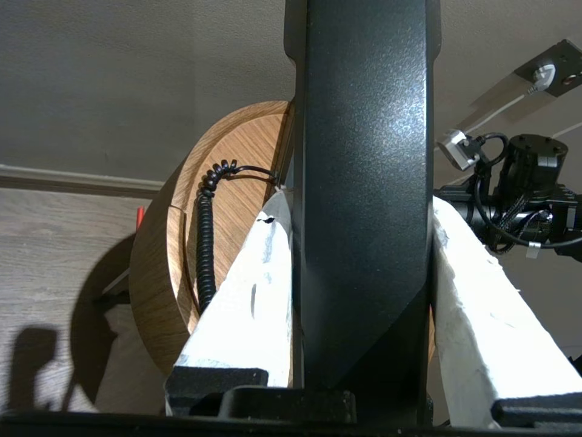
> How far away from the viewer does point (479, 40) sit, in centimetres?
59 cm
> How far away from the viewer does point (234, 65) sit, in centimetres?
54 cm
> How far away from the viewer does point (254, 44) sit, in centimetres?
51 cm
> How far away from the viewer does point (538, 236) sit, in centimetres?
41 cm
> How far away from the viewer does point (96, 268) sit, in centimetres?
82 cm
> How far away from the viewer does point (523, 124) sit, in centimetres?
84 cm
